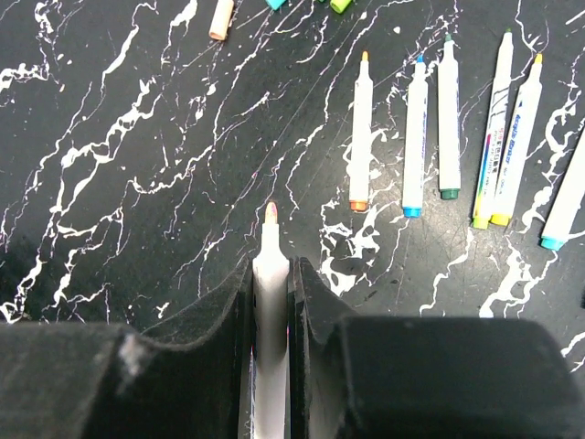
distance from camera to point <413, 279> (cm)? About 25.3 cm.
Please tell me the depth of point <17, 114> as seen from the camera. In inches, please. About 13.1 in.
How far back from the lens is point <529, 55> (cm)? About 23.5 cm.
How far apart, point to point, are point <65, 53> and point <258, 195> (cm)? About 22.4 cm.
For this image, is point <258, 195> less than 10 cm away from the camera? No.
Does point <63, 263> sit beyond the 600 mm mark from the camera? No.
